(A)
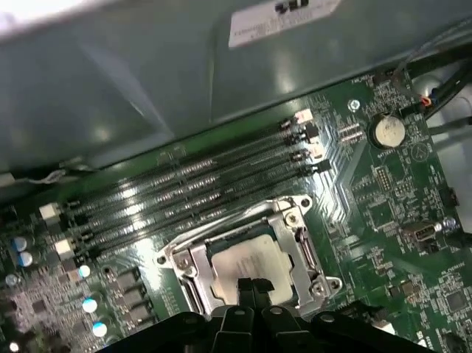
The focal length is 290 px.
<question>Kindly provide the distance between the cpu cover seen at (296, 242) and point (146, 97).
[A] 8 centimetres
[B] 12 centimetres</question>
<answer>B</answer>
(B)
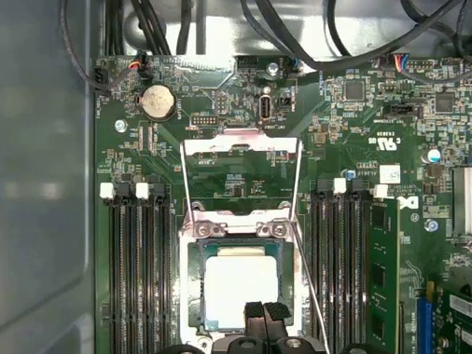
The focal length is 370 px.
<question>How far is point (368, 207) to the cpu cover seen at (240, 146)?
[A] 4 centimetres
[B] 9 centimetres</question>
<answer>B</answer>
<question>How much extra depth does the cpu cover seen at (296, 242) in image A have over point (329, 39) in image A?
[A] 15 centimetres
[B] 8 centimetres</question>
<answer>B</answer>
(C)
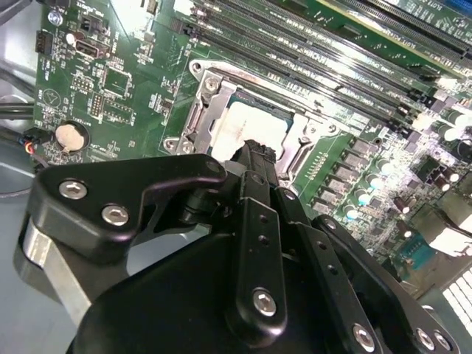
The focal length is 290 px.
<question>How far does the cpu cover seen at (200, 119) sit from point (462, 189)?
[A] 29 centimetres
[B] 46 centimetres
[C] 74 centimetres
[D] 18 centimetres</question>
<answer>D</answer>
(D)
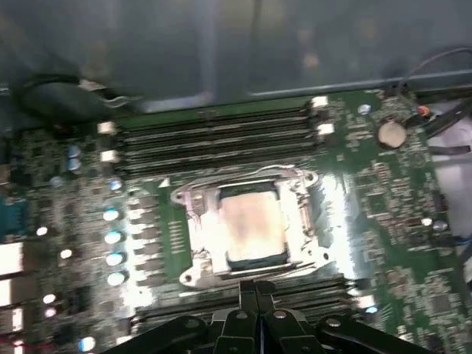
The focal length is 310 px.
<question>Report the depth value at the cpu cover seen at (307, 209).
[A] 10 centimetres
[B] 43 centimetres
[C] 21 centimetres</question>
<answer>C</answer>
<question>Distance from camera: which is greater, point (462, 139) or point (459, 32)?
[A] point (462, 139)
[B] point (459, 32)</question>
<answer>A</answer>
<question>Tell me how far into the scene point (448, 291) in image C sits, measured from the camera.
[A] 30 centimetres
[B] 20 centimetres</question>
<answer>B</answer>
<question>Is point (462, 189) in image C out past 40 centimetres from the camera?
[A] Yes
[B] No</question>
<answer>B</answer>
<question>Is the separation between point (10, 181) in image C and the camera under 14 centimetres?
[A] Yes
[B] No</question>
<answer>B</answer>
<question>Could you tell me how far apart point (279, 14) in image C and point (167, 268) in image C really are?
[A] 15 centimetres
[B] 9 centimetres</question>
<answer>A</answer>
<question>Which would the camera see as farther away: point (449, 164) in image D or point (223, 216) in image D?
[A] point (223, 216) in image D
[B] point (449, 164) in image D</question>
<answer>B</answer>
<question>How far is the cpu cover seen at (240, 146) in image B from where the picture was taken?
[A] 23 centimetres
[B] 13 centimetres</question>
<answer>A</answer>
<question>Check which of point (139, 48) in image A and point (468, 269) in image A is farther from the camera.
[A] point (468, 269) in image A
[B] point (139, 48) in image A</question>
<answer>A</answer>
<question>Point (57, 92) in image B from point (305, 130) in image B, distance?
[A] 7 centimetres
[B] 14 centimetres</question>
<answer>B</answer>
